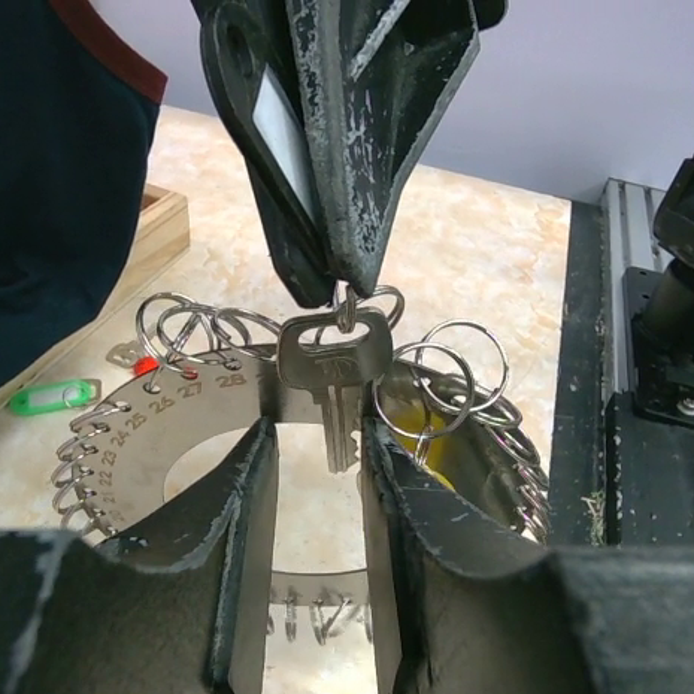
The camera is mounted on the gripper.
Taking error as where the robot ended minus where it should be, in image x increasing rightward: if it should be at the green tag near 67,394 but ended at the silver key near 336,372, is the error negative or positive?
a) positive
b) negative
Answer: a
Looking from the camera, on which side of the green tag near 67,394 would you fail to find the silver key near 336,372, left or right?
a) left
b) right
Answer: a
